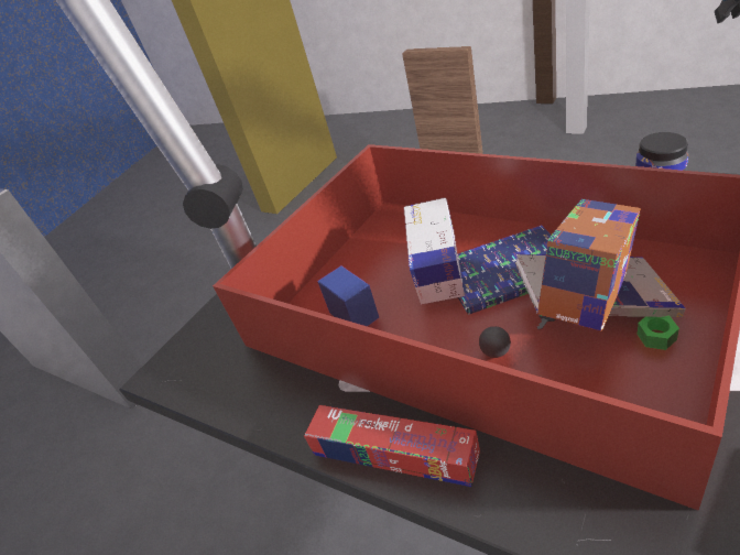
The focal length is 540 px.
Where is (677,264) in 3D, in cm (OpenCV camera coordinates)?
(42.6, -1.8, 72.6)

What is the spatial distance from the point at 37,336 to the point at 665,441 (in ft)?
6.685

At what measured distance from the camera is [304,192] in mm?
2922

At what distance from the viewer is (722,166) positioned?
224.2cm

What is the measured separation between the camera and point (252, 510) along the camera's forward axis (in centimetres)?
153.7

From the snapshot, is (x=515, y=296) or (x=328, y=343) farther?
(x=515, y=296)

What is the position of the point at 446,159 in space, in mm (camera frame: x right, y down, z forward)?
(127, -196, 884)

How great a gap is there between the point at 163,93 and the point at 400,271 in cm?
41.6

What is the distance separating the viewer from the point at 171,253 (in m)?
2.740

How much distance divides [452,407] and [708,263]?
0.419m

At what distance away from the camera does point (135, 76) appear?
0.672 m

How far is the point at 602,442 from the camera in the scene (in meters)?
0.499

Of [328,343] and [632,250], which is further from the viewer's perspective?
[632,250]

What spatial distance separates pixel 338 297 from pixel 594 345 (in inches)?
13.27

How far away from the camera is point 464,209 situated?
934 millimetres

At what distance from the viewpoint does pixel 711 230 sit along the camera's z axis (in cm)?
71.6

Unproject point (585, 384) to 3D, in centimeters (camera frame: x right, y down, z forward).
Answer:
(25.1, 12.5, 61.6)

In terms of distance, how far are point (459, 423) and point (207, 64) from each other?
86.49 inches

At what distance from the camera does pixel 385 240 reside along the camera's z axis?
3.057 ft

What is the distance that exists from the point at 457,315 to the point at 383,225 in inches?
11.09
